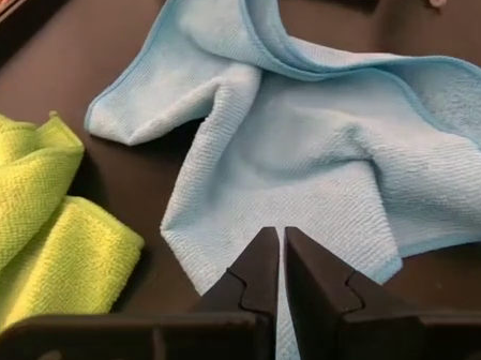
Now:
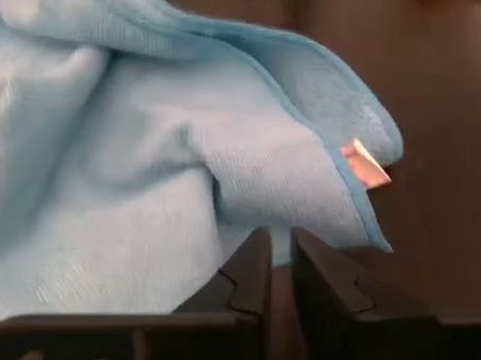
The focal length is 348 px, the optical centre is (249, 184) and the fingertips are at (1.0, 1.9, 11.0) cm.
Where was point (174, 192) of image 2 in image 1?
[342, 178]
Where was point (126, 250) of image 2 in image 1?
[304, 221]
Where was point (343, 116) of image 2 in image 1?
out of view
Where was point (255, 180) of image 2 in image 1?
[421, 172]
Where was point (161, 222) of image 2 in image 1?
[334, 201]
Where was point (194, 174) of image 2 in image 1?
[358, 165]
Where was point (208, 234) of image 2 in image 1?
[378, 213]
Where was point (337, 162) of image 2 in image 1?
out of view
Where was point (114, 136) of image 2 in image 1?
[275, 129]
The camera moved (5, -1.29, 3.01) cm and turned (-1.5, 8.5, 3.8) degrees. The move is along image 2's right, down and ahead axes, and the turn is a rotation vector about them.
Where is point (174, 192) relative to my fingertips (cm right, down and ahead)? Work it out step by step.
Match in image 1: (342, 178)
Lens distortion: small
Without the rotation = (342, 178) rotated by (1.5, -8.5, -3.8) degrees = (288, 165)
Parallax in x = 288 - 174 = 114 px
Pixels from centre = 288 - 249 = 39 px
Depth = (focal length * move right - pixels from centre * move ahead) / parallax = (348 * 5 - 39 * 3.01) / 114 = (1740 - 117.39) / 114 = 1622.61 / 114 = 14.2 cm
Right of the camera = (x - centre x) * depth / focal length = (174 - 249) * 14.2 / 348 = -3.1 cm
Down from the camera = (y - centre y) * depth / focal length = (192 - 184) * 14.2 / 348 = 0.3 cm
Offset = (right, down, depth) - fingertips = (-3.1, 0.3, 14.2) - (1.0, 1.9, 11.0) = (-4.1, -1.6, 3.2) cm
Between the fingers? no
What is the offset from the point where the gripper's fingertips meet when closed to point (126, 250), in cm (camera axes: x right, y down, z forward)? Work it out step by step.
Match in image 1: (304, 221)
Lens distortion: small
Without the rotation = (304, 221) rotated by (1.5, -8.5, -3.8) degrees = (254, 209)
Parallax in x = 254 - 126 = 128 px
Pixels from centre = 254 - 249 = 5 px
Depth = (focal length * move right - pixels from centre * move ahead) / parallax = (348 * 5 - 5 * 3.01) / 128 = (1740 - 15.05) / 128 = 1724.95 / 128 = 13.5 cm
Right of the camera = (x - centre x) * depth / focal length = (126 - 249) * 13.5 / 348 = -4.8 cm
Down from the camera = (y - centre y) * depth / focal length = (250 - 184) * 13.5 / 348 = 2.6 cm
Offset = (right, down, depth) - fingertips = (-4.8, 2.6, 13.5) - (1.0, 1.9, 11.0) = (-5.8, 0.7, 2.5) cm
Between the fingers? no
